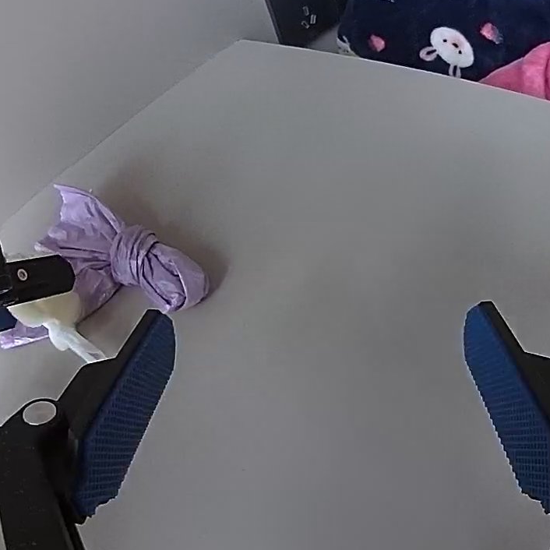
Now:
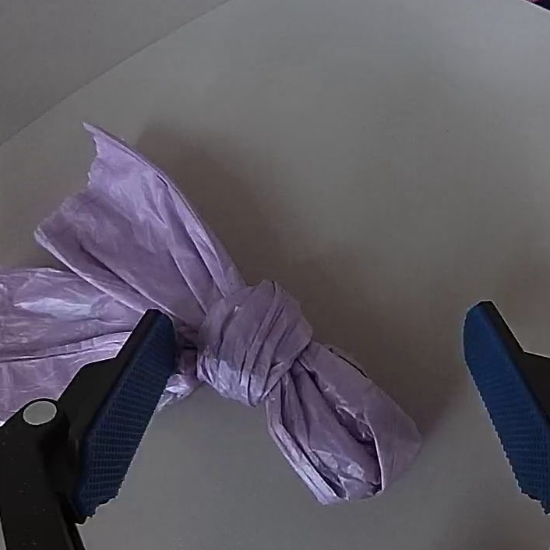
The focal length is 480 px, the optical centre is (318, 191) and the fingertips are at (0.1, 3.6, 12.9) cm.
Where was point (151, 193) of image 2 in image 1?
[117, 230]
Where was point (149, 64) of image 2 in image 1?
[105, 155]
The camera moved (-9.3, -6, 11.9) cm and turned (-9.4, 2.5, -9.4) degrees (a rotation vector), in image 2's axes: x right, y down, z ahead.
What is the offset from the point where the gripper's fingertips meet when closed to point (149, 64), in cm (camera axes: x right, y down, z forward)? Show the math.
Match in image 1: (105, 155)
Lens distortion: too large to triangulate
Estimated depth ≈ 23.0 cm
Right of the camera ≈ -8.7 cm
Down from the camera ≈ -6.6 cm
Offset = (right, down, depth) - fingertips = (-8.7, -6.6, 23.0) - (0.1, 3.6, 12.9) = (-8.8, -10.2, 10.1) cm
Between the fingers? no
